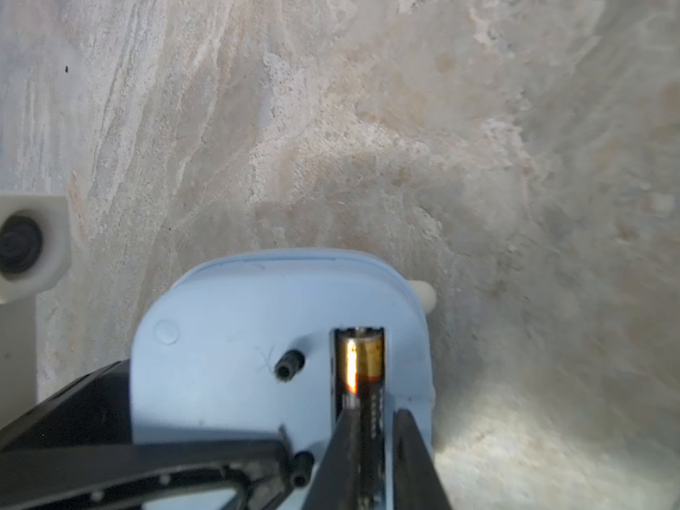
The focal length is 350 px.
Question: Looking down the gripper's axis, how far ahead of the tips is the battery at pixel [370, 405]? Use millimetres.
Answer: roughly 12 millimetres

Question: Find the left/right offset of the battery at pixel [370, 405] relative to the tips of the gripper. Use millimetres.
Answer: left 4 millimetres

